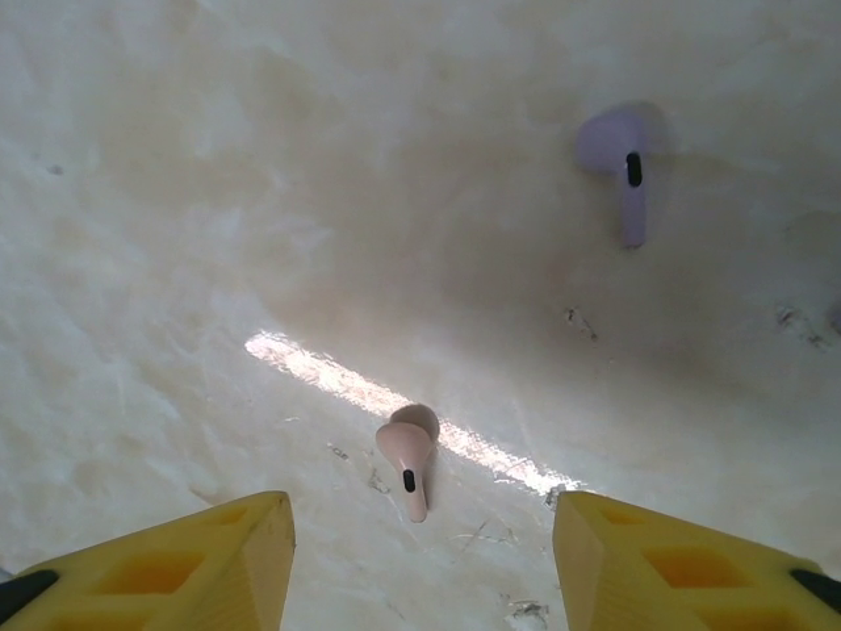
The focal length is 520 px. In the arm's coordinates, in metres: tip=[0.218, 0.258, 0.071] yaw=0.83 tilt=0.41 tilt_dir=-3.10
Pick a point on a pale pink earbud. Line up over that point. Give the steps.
Pale pink earbud: at (404, 443)
Going straight down, the gripper lands at: (482, 409)
Offset right in the picture ~ -0.021 m
Offset up in the picture ~ -0.010 m
Picture right, in the arm's axes = (cos(yaw), sin(yaw)) = (cos(0.83), sin(0.83)) = (0.675, 0.738)
Picture up, in the arm's axes = (-sin(yaw), cos(yaw)) = (-0.738, 0.675)
Move = offset right * picture right + offset up * picture up = -0.021 * (0.675, 0.738) + (-0.010) * (-0.738, 0.675) = (-0.007, -0.022) m
Target = tip + move = (0.218, 0.258) + (-0.007, -0.022) = (0.211, 0.236) m
Length of the move = sqrt((-0.007)**2 + (-0.022)**2) = 0.023 m
Lined up to begin with (within 0.02 m)? 0.023 >= 0.02, so no
